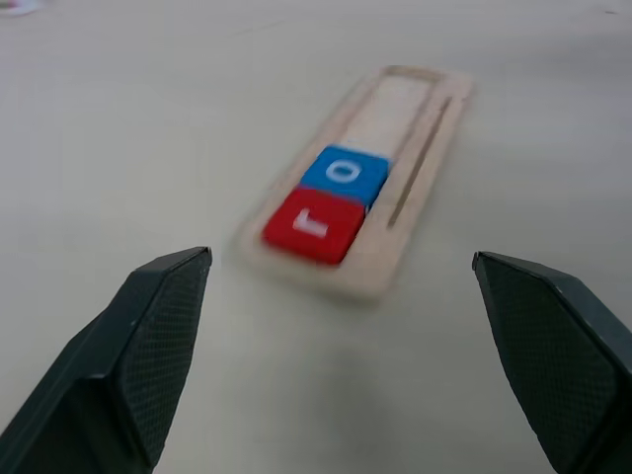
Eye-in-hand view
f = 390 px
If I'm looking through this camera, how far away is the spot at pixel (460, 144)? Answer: 20.3 cm
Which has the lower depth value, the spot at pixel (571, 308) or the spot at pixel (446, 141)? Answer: The spot at pixel (571, 308)
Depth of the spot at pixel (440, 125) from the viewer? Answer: 21.4 cm
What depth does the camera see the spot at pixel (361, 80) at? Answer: 25.8 cm
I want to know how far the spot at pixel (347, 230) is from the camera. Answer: 15.6 cm
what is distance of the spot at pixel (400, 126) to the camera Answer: 21.7 cm
